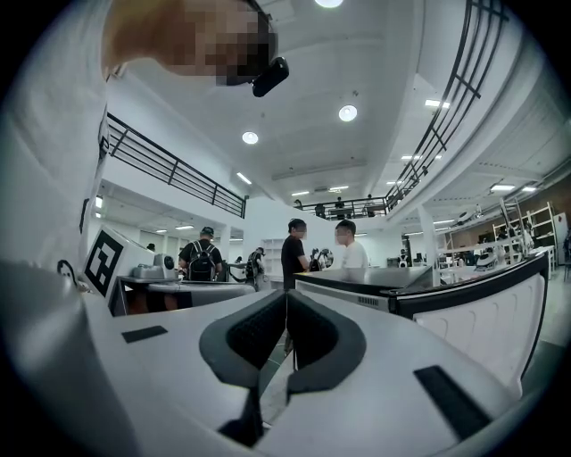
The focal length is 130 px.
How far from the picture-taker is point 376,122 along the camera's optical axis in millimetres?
3112

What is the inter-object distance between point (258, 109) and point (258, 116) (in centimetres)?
22.7

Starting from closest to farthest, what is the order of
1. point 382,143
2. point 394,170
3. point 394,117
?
point 394,117, point 382,143, point 394,170

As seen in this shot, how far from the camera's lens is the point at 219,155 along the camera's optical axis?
4.322 metres

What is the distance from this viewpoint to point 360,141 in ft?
13.212

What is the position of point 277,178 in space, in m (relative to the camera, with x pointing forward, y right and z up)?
(5.989, -0.444, 2.153)

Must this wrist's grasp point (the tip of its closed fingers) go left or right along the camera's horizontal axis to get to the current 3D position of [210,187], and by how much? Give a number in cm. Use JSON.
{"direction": "left", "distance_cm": 245.5}

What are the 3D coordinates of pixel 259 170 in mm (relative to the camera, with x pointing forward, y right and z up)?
(5497, -1182, 2360)

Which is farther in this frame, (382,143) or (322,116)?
(382,143)

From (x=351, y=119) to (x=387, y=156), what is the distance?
1.999m

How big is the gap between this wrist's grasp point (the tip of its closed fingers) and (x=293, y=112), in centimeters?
444.8

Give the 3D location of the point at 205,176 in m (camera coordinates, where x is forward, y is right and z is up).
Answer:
(3.670, -2.504, 1.503)

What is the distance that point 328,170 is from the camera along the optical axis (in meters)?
5.553

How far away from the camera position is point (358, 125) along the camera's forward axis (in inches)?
135.08

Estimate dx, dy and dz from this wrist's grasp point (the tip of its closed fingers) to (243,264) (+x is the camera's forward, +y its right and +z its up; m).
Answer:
(3.678, -1.278, -1.122)

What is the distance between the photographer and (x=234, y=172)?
519.7cm

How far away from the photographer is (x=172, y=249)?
4.617 meters

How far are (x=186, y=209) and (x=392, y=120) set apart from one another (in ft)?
20.516

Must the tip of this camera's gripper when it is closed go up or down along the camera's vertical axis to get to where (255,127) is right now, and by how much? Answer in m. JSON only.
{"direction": "up", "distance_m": 3.020}

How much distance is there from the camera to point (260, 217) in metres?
4.832

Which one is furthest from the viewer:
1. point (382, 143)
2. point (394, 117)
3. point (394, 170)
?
point (394, 170)

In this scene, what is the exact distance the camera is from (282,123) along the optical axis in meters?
3.502

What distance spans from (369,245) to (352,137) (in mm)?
4122

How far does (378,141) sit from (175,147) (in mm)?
6379

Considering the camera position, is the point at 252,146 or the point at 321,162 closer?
the point at 252,146

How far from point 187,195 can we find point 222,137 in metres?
2.183

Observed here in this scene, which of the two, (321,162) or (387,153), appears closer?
(387,153)
